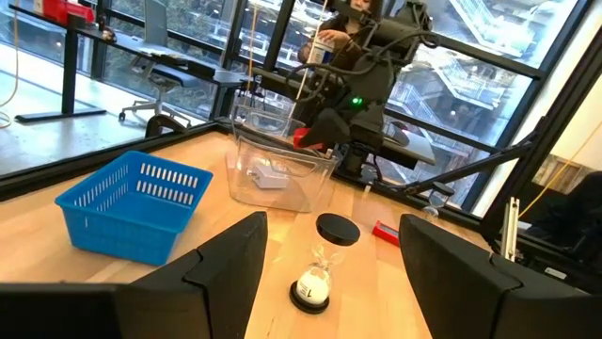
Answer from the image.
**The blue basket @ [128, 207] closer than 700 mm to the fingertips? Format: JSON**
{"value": true}

